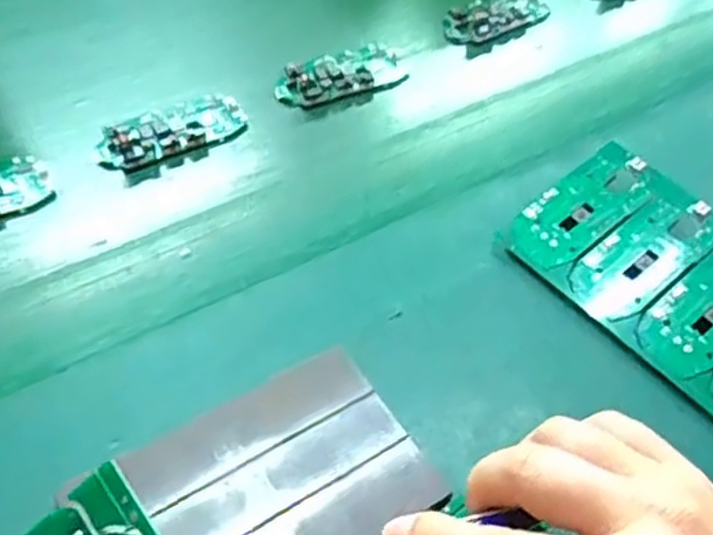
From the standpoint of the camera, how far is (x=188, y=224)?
487mm

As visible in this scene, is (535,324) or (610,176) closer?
(535,324)

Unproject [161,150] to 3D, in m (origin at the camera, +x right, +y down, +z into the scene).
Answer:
(-0.124, -0.074, 0.516)

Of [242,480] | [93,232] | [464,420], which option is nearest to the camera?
[242,480]

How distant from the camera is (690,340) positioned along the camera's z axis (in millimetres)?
415

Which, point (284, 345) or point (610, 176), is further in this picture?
point (610, 176)

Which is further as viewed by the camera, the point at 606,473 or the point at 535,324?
the point at 535,324

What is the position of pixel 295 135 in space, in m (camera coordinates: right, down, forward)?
(-0.041, -0.089, 0.542)

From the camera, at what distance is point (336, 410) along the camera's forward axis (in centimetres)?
37.9

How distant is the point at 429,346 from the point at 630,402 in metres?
0.11

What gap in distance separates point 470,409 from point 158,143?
0.27 m

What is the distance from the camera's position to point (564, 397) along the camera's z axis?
401mm

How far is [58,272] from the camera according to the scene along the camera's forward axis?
1.510ft

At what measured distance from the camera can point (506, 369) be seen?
41.1 cm

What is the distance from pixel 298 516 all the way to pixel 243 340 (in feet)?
0.35

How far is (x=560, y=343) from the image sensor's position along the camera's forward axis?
0.42m

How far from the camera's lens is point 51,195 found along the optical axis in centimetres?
49.8

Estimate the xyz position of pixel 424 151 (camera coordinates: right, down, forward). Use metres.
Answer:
(0.046, -0.077, 0.531)

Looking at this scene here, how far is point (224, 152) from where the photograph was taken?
1.740 ft

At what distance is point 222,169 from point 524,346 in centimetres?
23.0

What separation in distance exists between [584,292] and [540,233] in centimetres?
4.6

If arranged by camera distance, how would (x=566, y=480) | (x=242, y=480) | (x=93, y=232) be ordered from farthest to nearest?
1. (x=93, y=232)
2. (x=242, y=480)
3. (x=566, y=480)

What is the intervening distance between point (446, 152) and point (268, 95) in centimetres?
13.6
